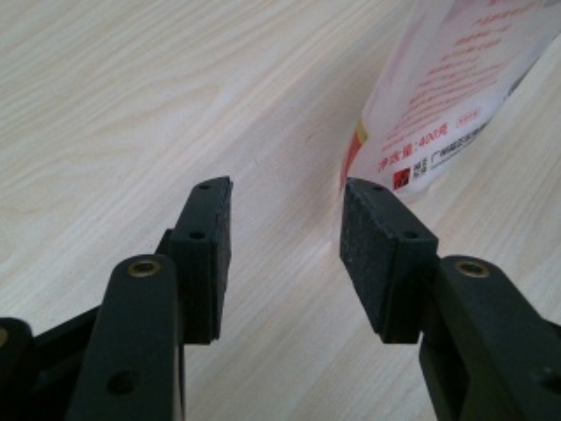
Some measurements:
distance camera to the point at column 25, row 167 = 17 cm
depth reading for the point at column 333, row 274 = 16 cm
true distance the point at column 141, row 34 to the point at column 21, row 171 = 11 cm
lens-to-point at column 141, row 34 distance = 22 cm
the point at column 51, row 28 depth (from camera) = 22 cm
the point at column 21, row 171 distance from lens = 17 cm
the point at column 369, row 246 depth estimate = 9 cm
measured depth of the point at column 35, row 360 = 6 cm
